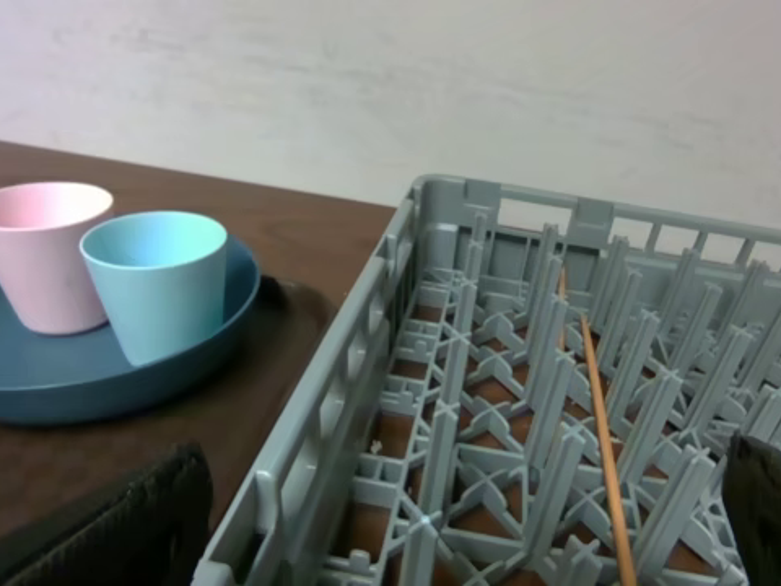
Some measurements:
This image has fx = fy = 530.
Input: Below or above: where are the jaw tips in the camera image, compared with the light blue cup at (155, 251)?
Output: Below.
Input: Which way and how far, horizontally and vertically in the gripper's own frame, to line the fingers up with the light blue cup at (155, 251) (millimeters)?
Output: Left: 194 mm, down: 46 mm.
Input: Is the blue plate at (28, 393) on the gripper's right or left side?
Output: Left.
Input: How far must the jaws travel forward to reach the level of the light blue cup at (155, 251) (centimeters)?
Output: 24 cm.
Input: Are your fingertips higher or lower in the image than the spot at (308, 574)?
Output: Higher.
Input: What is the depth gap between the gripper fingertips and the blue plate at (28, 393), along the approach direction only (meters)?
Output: 0.13 m.
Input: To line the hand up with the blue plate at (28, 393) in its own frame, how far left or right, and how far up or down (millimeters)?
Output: Left: 204 mm, down: 76 mm.
